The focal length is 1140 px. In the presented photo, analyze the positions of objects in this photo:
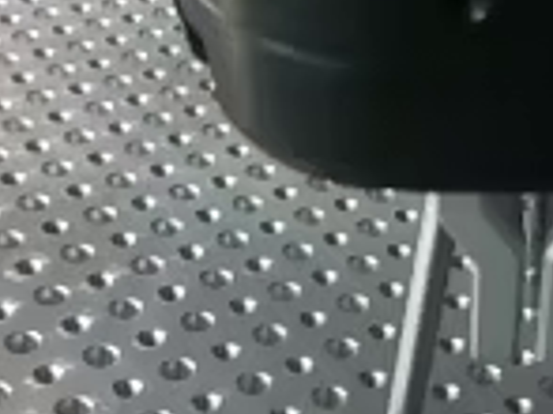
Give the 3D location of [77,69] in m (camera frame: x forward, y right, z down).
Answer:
(0.430, -0.070, -0.049)

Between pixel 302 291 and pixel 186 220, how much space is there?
0.156ft

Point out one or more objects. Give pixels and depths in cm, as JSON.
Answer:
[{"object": "thin upright post", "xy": [408, 363], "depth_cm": 25.5}]

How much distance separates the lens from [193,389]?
0.30 metres

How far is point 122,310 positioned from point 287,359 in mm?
49

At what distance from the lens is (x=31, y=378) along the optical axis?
29.6cm

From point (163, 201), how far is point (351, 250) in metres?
0.06

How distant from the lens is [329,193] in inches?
14.81

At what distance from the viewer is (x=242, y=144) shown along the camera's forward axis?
0.40 m

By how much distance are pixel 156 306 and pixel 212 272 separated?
23mm

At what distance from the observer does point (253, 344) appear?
0.31 metres

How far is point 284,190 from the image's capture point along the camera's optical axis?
0.38 m

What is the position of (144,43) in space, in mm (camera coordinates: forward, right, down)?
(452, -49, -62)

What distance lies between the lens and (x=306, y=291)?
1.091 ft

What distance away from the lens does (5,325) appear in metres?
0.31
